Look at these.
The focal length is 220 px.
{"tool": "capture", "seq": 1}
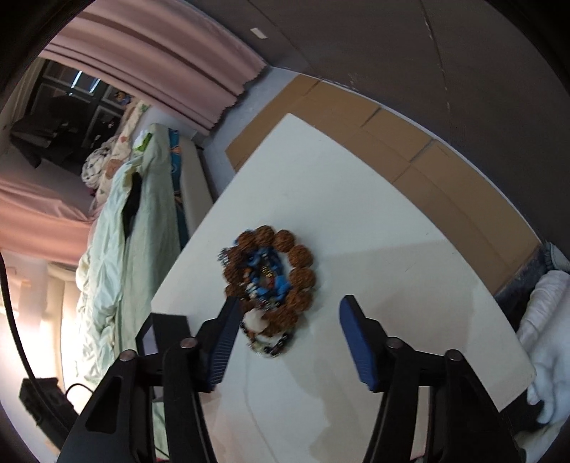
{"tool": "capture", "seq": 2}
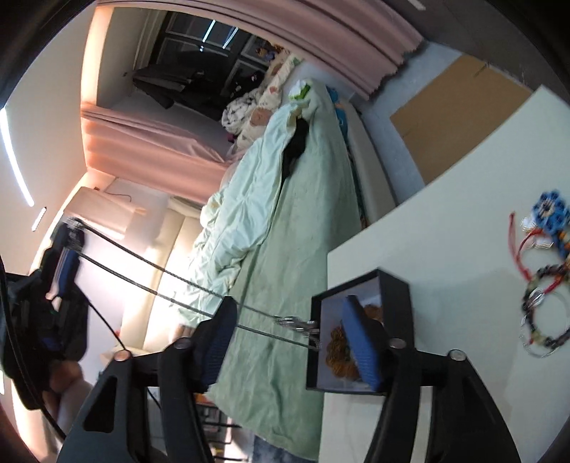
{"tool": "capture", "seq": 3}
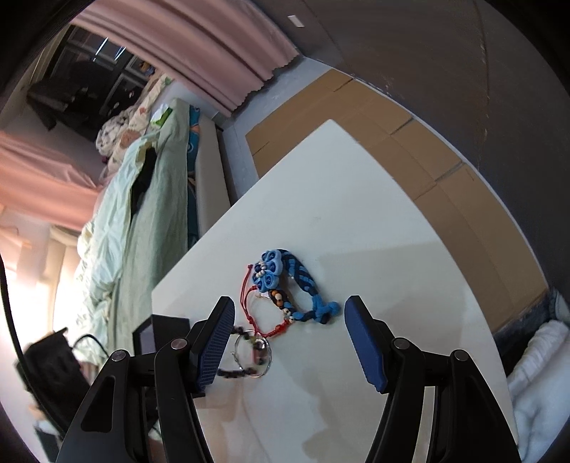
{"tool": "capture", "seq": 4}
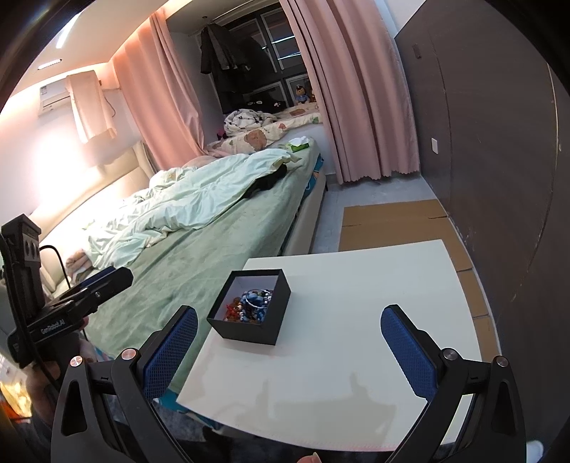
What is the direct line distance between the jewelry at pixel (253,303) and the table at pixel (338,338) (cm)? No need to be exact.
15cm

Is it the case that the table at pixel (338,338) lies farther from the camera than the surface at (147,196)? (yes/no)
no

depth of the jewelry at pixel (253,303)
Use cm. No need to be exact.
35cm

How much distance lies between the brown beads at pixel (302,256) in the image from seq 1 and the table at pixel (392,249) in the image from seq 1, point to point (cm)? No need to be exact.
7cm

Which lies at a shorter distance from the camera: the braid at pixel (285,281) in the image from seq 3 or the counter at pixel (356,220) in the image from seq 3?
the counter

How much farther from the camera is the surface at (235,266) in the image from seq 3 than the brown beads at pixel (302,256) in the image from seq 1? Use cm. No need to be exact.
7cm

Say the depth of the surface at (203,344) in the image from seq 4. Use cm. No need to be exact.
36cm

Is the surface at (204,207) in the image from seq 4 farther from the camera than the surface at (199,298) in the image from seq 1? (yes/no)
yes

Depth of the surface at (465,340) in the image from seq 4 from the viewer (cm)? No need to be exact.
20cm

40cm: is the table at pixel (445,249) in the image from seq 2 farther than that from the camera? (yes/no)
no

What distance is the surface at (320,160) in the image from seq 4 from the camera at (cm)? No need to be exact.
157cm

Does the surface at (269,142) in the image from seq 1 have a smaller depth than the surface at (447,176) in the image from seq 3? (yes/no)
yes

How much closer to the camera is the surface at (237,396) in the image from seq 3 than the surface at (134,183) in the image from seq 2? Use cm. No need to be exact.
198cm

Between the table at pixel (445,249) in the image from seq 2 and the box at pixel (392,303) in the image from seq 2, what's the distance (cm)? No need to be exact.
8cm

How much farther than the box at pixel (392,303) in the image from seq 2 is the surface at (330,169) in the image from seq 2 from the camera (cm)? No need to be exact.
37cm

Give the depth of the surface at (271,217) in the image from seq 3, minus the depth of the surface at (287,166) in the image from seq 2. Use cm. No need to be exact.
-48cm

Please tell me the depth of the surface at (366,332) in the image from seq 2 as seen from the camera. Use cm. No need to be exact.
8cm

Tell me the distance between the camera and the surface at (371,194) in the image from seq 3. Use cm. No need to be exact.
17cm

